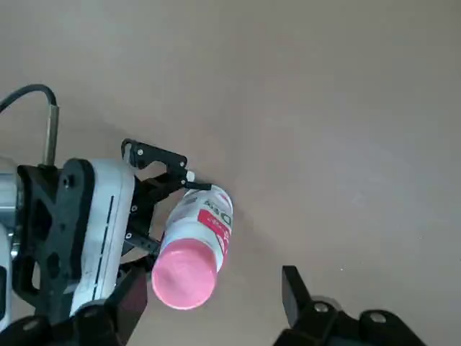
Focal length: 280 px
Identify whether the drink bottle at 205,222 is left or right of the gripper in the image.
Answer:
That's left.
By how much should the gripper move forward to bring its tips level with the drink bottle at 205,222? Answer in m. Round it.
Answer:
0.05 metres or so.
